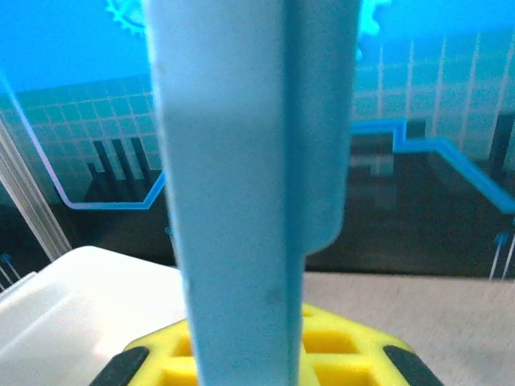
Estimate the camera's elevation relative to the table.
445 mm.

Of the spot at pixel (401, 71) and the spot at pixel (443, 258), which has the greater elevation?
The spot at pixel (401, 71).

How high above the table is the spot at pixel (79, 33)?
464 mm.

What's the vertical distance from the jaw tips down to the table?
370 mm.

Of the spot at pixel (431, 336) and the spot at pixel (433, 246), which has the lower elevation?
The spot at pixel (431, 336).

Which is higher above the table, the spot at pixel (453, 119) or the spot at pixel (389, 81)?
The spot at pixel (389, 81).

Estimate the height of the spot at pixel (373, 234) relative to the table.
87 mm.

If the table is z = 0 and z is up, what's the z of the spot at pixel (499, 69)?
351 mm.

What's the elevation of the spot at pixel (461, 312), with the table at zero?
0 mm.

